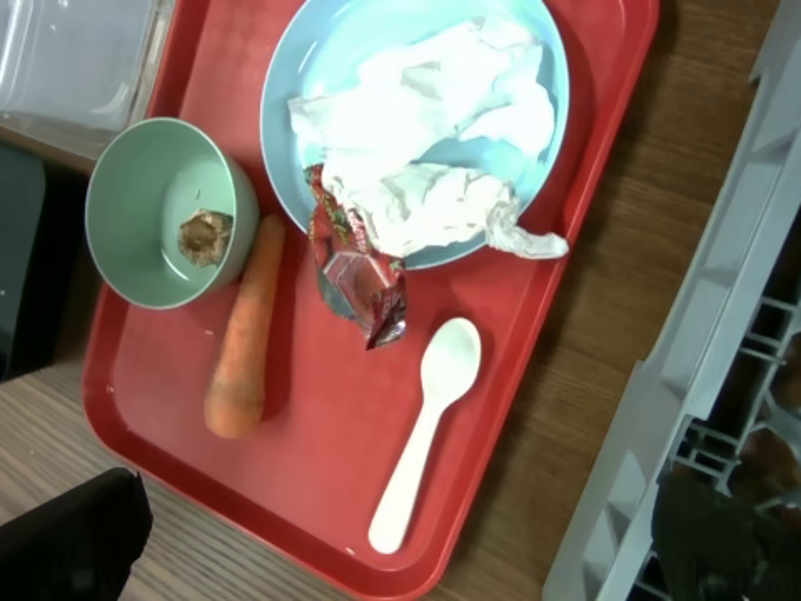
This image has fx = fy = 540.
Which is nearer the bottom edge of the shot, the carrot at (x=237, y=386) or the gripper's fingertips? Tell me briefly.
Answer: The gripper's fingertips are closer to the bottom edge than the carrot at (x=237, y=386).
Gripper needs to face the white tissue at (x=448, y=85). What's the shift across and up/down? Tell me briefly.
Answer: Slide 0.025m to the right and 0.055m up.
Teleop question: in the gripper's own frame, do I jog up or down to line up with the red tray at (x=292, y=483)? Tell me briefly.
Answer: Move down.
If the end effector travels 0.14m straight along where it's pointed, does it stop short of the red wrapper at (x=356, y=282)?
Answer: yes
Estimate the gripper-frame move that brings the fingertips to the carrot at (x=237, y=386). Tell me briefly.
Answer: Shift 0.101m to the left, 0.119m down and 0.212m forward.
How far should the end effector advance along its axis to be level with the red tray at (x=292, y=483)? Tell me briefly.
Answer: Looks like 0.209m.
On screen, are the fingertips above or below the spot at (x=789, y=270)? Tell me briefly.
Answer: In the image, the fingertips are below the spot at (x=789, y=270).
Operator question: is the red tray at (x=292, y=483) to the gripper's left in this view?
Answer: yes
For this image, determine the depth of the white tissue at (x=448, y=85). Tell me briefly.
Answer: Looks like 0.282m.
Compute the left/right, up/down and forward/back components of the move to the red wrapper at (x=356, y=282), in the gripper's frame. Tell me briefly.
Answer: You'd move 0.024m to the left, 0.047m down and 0.209m forward.
